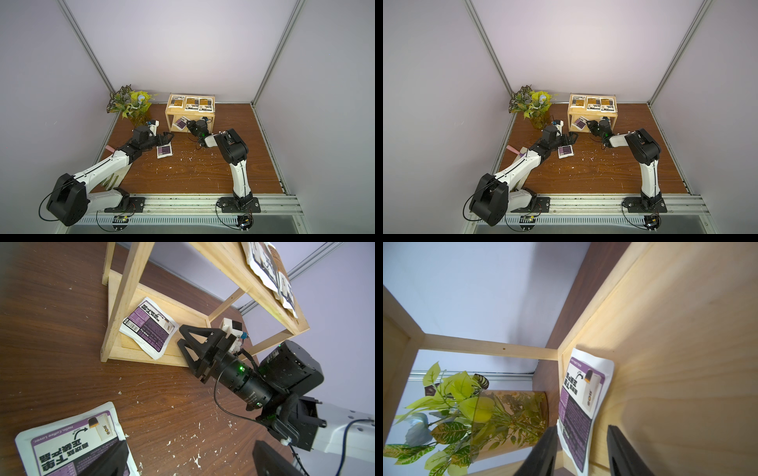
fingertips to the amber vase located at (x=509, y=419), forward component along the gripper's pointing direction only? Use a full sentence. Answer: Measured along the approach axis, the fingertips are short of the amber vase located at (x=509, y=419) by 0.156m.
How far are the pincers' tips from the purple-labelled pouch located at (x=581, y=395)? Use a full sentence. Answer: From the fingertips, the distance to the purple-labelled pouch located at (x=581, y=395) comes to 0.049m.
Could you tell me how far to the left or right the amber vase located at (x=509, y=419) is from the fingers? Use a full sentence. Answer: To be in line with the amber vase located at (x=509, y=419), the fingertips should slide 0.160m to the left.
